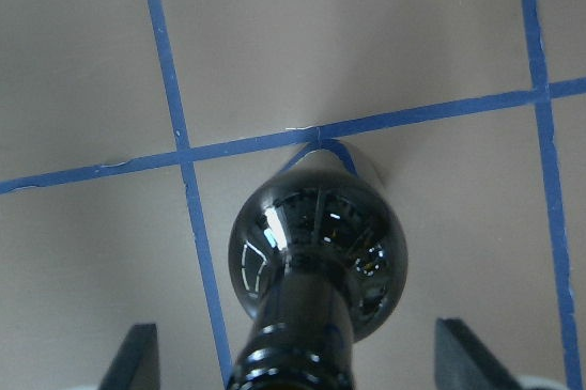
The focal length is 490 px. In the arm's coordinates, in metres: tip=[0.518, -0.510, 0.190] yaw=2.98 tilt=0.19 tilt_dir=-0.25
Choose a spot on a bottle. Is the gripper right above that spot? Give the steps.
Bottle: at (319, 249)
Going straight down, the gripper lands at: (326, 214)
Offset right in the image ~ 0.007 m
Offset up in the image ~ 0.024 m (measured parallel to the ground, though from here the point appears below the landing spot)
Image right, in the arm's axes = (cos(yaw), sin(yaw)) = (cos(2.98), sin(2.98)) = (-0.987, 0.161)
Image up, in the arm's axes = (-sin(yaw), cos(yaw)) = (-0.161, -0.987)
Move = offset right * image right + offset up * image up = 0.007 * (-0.987, 0.161) + 0.024 * (-0.161, -0.987) = (-0.011, -0.023) m
New position = tip + move = (0.518, -0.510) + (-0.011, -0.023) = (0.507, -0.533) m
Length of the move = sqrt((-0.011)**2 + (-0.023)**2) = 0.025 m
Lined up (within 0.02 m)? 0.025 >= 0.02, so no
